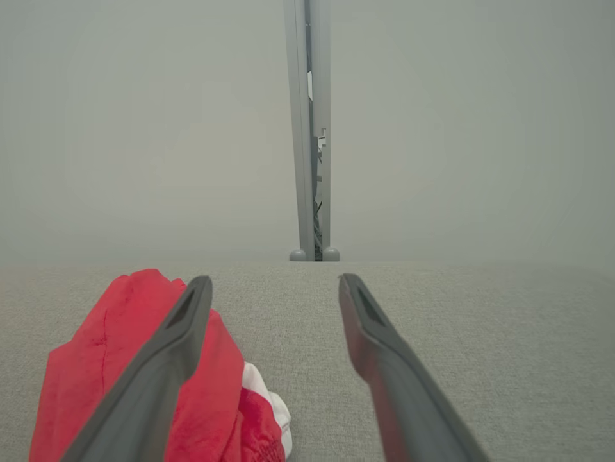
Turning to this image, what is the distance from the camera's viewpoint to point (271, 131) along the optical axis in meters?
0.643

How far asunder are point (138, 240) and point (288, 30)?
55.6 centimetres

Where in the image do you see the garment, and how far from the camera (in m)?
[98, 359], 0.169 m

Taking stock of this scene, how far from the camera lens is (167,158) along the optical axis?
0.660m

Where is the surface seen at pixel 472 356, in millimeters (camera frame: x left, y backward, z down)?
(-136, -268, 104)

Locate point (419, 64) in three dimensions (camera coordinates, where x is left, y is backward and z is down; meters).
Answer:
(-0.195, -0.598, -0.292)

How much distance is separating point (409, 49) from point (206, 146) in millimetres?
415

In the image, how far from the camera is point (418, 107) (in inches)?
24.57

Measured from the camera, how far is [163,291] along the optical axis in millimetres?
227

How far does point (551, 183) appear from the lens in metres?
0.661

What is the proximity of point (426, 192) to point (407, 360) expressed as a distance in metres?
0.653

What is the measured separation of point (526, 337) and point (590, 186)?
0.537 metres

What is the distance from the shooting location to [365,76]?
60.9cm

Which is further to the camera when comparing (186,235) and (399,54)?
(186,235)

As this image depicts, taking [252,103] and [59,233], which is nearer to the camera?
[252,103]

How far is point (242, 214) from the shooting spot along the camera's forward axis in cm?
70.5

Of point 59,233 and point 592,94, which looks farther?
point 59,233

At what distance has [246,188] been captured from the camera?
0.683 metres
